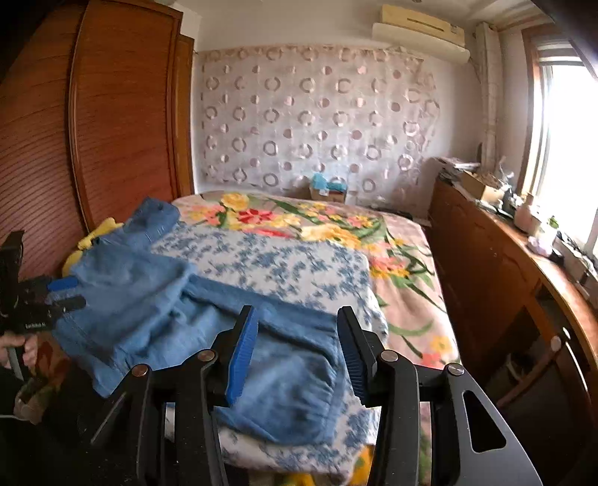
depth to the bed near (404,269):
91 cm
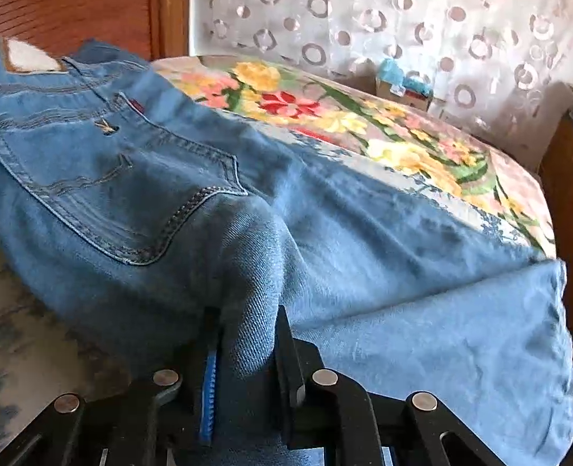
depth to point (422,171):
88 cm
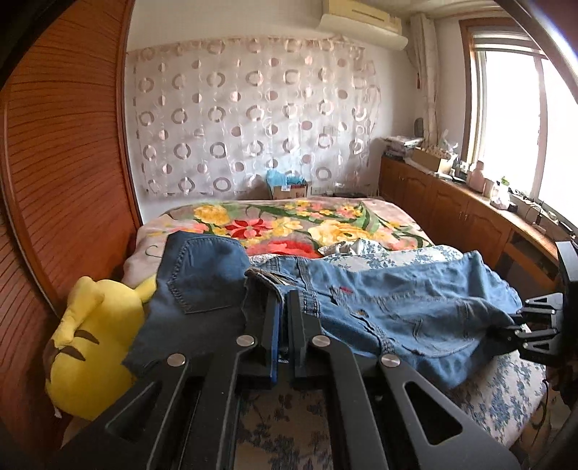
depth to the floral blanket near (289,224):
110 cm
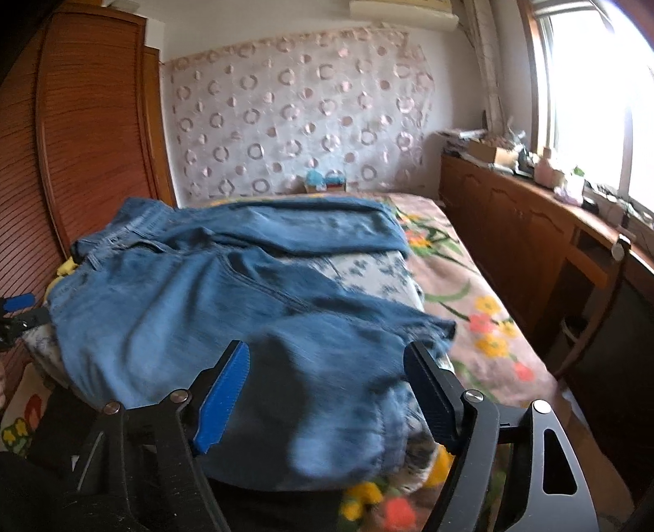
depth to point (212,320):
18 cm
